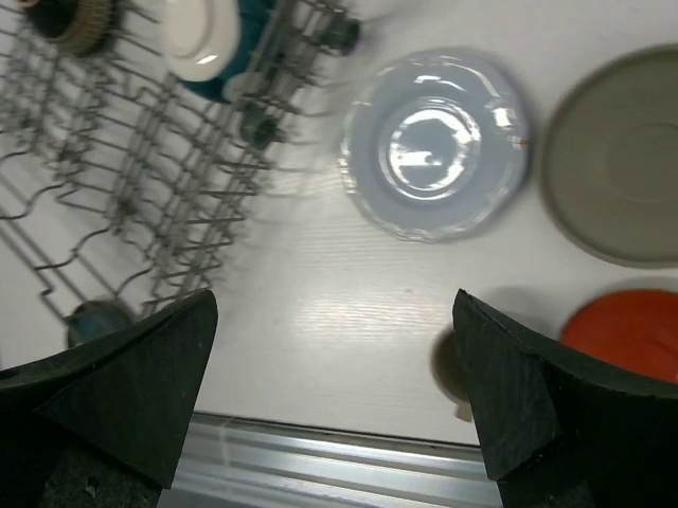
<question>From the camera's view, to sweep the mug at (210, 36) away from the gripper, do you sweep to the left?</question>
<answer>yes</answer>
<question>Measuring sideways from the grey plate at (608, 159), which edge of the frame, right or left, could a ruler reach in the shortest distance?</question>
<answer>right</answer>
